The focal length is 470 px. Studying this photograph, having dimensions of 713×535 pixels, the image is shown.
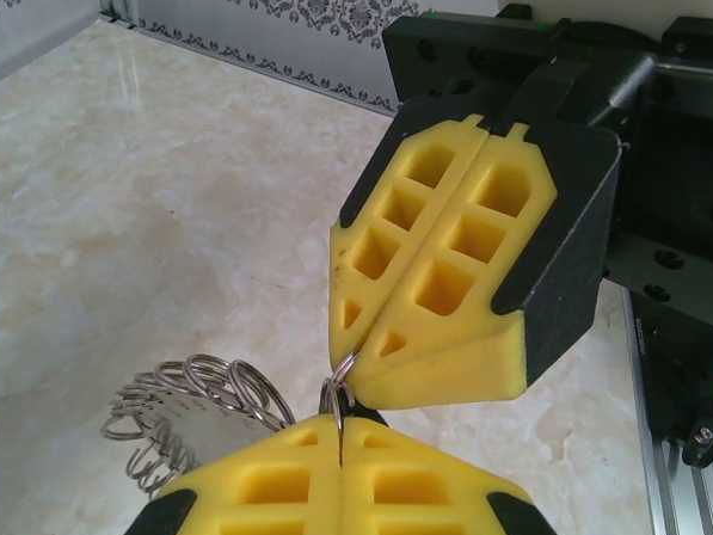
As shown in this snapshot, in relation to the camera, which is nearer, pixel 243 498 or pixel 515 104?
pixel 243 498

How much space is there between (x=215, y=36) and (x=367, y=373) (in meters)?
0.727

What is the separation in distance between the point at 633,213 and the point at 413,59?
7.0cm

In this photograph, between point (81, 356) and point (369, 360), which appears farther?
point (81, 356)

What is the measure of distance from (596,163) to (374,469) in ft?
0.219

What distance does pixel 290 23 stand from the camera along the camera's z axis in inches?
25.54

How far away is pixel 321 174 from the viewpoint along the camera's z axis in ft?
1.669

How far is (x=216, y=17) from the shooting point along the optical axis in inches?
26.34

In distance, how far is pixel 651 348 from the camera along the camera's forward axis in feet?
1.441

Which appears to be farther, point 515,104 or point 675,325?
point 675,325

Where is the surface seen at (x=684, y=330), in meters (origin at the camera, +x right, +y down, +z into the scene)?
(0.284, 0.054, 0.413)

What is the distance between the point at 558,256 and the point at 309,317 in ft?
1.039

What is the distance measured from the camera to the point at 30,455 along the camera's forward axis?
28.2cm

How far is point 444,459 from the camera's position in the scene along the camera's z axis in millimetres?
74

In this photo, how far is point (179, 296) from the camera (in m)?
0.377

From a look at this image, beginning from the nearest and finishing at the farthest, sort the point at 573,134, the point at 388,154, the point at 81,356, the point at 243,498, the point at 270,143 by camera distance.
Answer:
the point at 243,498, the point at 573,134, the point at 388,154, the point at 81,356, the point at 270,143

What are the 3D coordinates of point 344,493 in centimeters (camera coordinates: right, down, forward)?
(-0.2, 3.1, 6.4)

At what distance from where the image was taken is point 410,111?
0.115 metres

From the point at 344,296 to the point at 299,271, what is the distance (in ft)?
1.031

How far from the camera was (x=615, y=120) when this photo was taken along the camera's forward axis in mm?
93

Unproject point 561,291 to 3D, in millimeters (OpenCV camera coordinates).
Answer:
(41, 5, 96)

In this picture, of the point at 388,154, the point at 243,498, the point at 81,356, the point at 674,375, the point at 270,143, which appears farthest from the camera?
the point at 270,143

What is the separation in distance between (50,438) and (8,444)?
2.3cm
